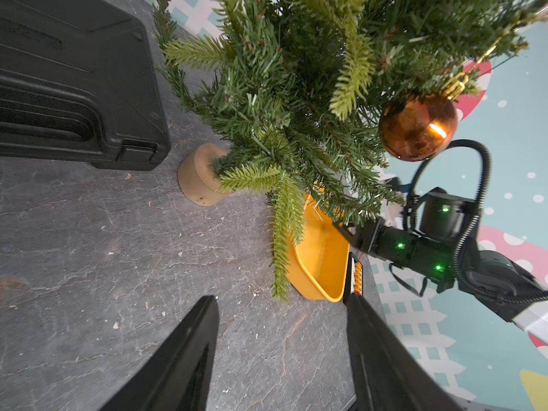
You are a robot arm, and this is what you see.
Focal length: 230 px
Q1. Figure out whether the tiny dark red bauble lies left or right of the hand.
A1. right

Q2. Along the approach vector, what's the offset from the TCP to the tiny dark red bauble?
A2. 8.9 cm

Q3. To center the gripper's aim on the tiny dark red bauble, which vertical direction in the camera picture?
A3. up

